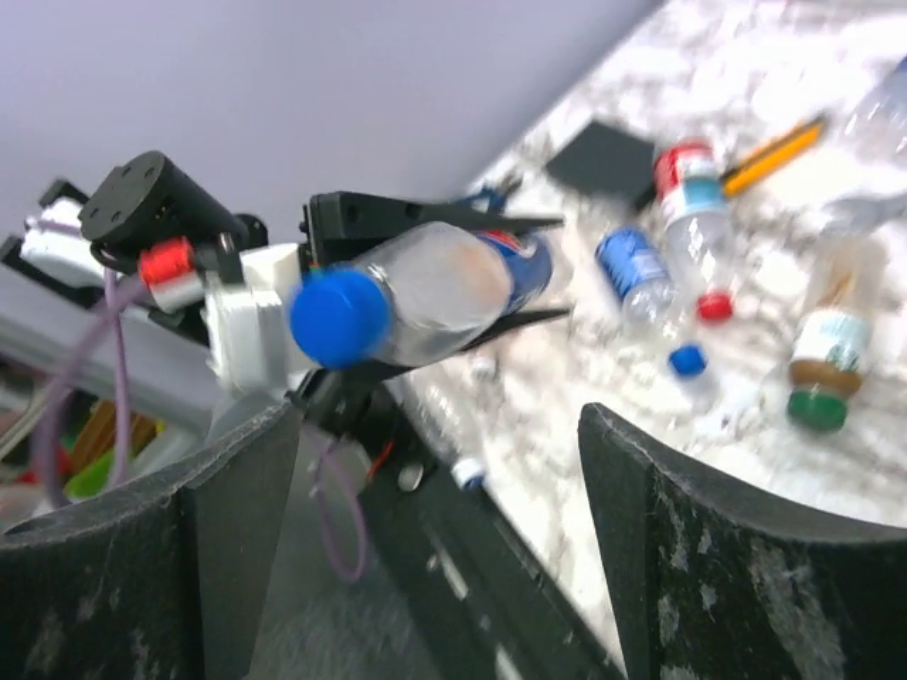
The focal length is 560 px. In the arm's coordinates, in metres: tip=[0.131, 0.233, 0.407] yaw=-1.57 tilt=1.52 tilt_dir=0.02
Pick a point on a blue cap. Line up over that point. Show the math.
Blue cap: at (342, 310)
Where the gripper would land: (689, 639)
Error right in the picture ≈ -0.028 m
Error up in the picture ≈ 0.039 m
Picture right, in the arm's axes = (cos(yaw), sin(yaw)) = (cos(-1.57), sin(-1.57)) = (0.001, -1.000)
Picture up, in the arm's axes = (-sin(yaw), cos(yaw)) = (1.000, 0.001)
Move = error right × picture right + error up × picture up = -0.028 × (0.001, -1.000) + 0.039 × (1.000, 0.001) = (0.039, 0.028) m
New position = tip + move = (0.131, 0.233) + (0.039, 0.028) = (0.170, 0.261) m
Distance to move = √(0.039² + 0.028²) = 0.048 m
Lined up before the move (within 0.02 m)? 0.048 ≥ 0.02, so no
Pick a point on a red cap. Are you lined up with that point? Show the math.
Red cap: at (713, 305)
Where the gripper would land: (689, 639)
Error right in the picture ≈ 0.095 m
Error up in the picture ≈ 0.266 m
Picture right, in the arm's axes = (cos(yaw), sin(yaw)) = (cos(-1.57), sin(-1.57)) = (0.001, -1.000)
Picture up, in the arm's axes = (-sin(yaw), cos(yaw)) = (1.000, 0.001)
Move = error right × picture right + error up × picture up = 0.095 × (0.001, -1.000) + 0.266 × (1.000, 0.001) = (0.266, -0.095) m
New position = tip + move = (0.131, 0.233) + (0.266, -0.095) = (0.397, 0.138) m
Distance to move = √(0.266² + (-0.095)²) = 0.282 m
Lined up (within 0.02 m)? 0.282 ≥ 0.02, so no
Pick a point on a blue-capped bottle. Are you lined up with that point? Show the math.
Blue-capped bottle: at (423, 293)
Where the gripper would land: (689, 639)
Error right in the picture ≈ -0.015 m
Error up in the picture ≈ 0.062 m
Picture right, in the arm's axes = (cos(yaw), sin(yaw)) = (cos(-1.57), sin(-1.57)) = (0.001, -1.000)
Picture up, in the arm's axes = (-sin(yaw), cos(yaw)) = (1.000, 0.001)
Move = error right × picture right + error up × picture up = -0.015 × (0.001, -1.000) + 0.062 × (1.000, 0.001) = (0.062, 0.015) m
New position = tip + move = (0.131, 0.233) + (0.062, 0.015) = (0.193, 0.248) m
Distance to move = √(0.062² + 0.015²) = 0.064 m
Lined up (within 0.02 m)? 0.064 ≥ 0.02, so no
